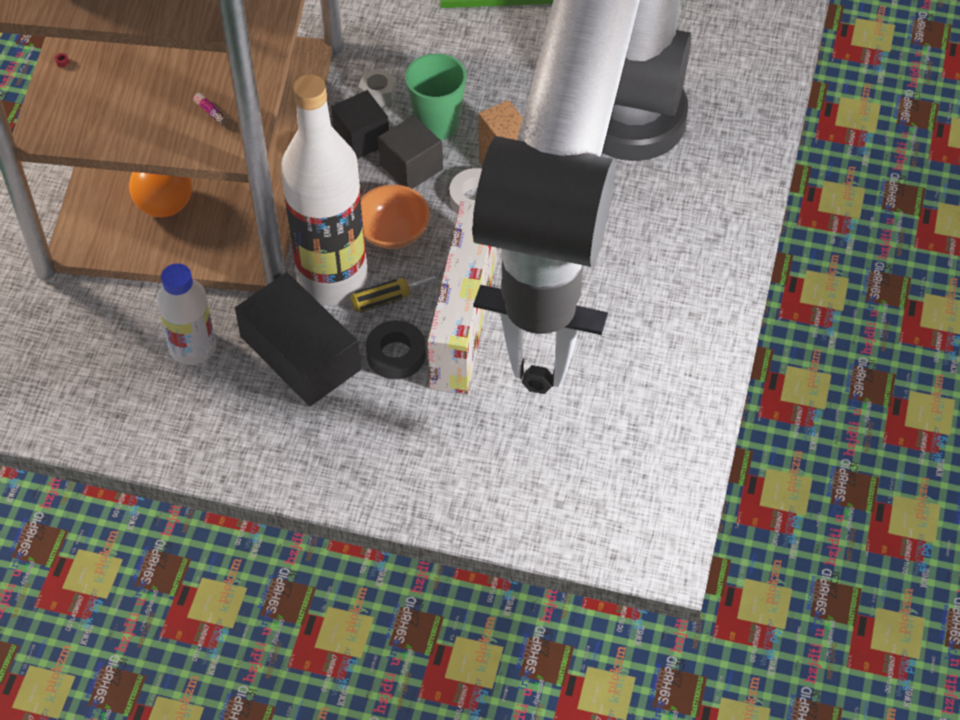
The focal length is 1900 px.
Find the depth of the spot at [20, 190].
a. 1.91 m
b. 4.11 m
a
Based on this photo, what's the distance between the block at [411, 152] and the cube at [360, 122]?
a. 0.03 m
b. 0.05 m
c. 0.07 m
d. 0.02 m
c
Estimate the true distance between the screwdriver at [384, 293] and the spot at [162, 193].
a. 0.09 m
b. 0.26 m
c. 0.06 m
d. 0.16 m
b
